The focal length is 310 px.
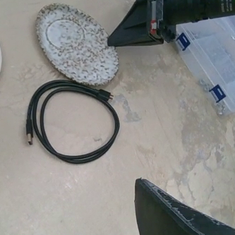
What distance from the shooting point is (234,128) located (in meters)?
0.598

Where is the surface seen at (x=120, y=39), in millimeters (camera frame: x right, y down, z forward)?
(3, -128, 513)

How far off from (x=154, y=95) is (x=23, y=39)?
24.7 cm

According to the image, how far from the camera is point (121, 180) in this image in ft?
1.496

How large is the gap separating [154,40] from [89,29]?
0.432 ft

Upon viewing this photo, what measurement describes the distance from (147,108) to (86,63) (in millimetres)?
131

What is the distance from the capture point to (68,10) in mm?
561

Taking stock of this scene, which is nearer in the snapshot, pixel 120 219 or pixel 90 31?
pixel 120 219

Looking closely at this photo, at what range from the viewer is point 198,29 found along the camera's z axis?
62.0 centimetres

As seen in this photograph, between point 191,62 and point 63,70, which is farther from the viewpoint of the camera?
point 191,62

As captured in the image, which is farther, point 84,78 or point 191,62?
point 191,62

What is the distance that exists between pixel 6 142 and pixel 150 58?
0.320m

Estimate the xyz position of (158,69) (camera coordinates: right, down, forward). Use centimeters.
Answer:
(7.4, -8.9, 59.2)

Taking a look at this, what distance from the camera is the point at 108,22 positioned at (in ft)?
1.959

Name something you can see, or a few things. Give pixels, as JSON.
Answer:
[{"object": "coiled cable", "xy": [78, 160]}]

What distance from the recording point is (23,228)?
368 millimetres

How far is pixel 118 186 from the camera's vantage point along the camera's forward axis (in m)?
0.450

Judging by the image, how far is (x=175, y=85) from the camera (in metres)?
0.589
